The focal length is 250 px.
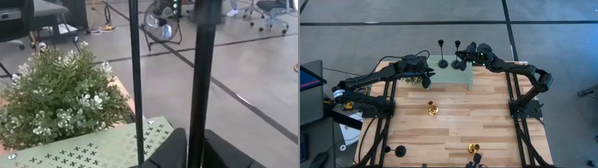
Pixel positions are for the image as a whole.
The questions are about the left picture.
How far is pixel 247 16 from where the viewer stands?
481.0cm

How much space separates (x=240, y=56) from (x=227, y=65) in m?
0.377

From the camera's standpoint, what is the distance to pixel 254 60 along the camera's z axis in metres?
3.065

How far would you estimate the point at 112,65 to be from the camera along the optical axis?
289.4cm

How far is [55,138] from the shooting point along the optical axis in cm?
32.7

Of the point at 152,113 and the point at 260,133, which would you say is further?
the point at 152,113

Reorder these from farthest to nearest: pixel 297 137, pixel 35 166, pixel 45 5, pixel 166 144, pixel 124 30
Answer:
pixel 124 30
pixel 297 137
pixel 45 5
pixel 35 166
pixel 166 144

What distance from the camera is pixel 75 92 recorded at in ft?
1.107

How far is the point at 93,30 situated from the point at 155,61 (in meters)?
1.440

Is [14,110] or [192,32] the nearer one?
[14,110]

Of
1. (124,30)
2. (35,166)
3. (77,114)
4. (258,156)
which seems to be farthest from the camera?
(124,30)

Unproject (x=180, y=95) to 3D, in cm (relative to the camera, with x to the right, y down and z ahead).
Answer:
(29.9, 10.5, 232.5)

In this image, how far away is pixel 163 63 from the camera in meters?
2.976

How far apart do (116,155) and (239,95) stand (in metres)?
2.195

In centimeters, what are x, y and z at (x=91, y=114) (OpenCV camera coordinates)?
(-7.6, 4.1, 33.5)

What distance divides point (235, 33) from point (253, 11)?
1414mm

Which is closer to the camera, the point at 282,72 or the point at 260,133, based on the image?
the point at 260,133

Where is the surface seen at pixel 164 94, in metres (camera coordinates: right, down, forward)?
(0.149, 0.098, 2.342)

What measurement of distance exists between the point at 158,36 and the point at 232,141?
207.8 cm

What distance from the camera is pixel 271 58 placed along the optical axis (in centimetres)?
311.5

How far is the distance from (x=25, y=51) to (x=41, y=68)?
3.222m

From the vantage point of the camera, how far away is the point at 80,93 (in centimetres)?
33.3

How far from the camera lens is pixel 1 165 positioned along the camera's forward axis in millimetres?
280
